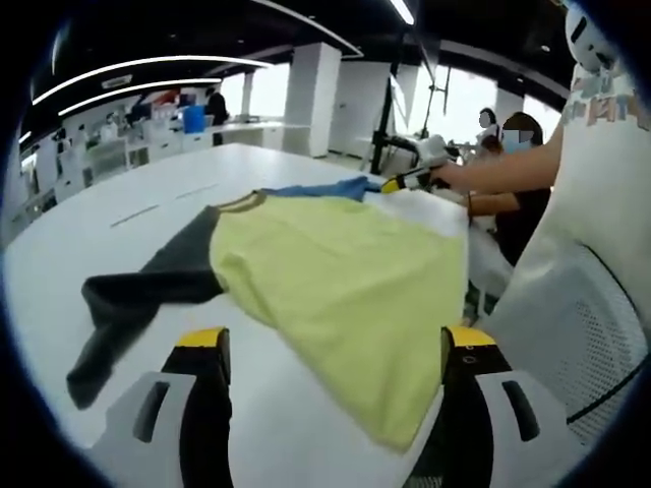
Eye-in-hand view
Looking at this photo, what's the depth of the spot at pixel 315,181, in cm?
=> 56.3cm.
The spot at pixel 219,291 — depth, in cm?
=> 20.5cm.
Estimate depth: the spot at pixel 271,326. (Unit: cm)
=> 18.4cm.
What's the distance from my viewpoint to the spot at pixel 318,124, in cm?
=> 397.5cm.
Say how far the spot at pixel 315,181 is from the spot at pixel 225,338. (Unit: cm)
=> 51.2cm.
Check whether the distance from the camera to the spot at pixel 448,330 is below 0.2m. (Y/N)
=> Y.
